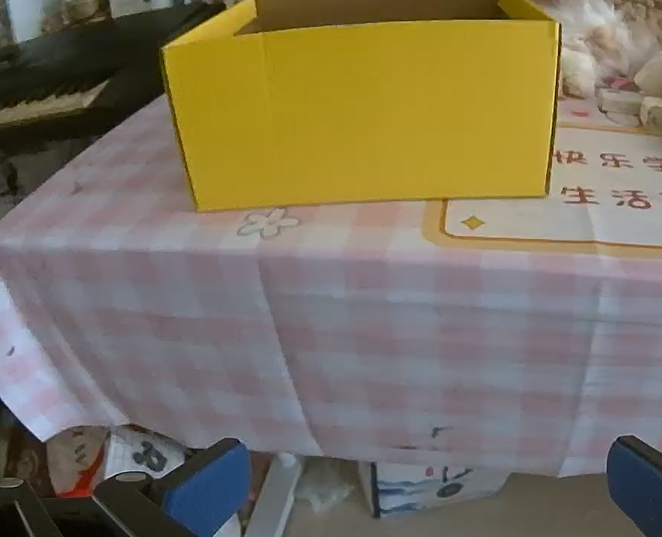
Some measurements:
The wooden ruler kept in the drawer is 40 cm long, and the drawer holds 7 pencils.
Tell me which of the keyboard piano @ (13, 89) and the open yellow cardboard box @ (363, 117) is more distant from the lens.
keyboard piano
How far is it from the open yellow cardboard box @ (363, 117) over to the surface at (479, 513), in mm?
821
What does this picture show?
A gripper's view of a table with a pink and white checked cloth, an open yellow box on top, a keyboard instrument to the left and various items stored underneath.
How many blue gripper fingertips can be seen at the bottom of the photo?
Two.
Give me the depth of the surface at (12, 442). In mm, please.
1062
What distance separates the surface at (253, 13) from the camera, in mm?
480
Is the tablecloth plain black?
No, it has a pink and white checked pattern.
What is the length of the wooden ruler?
40 cm.
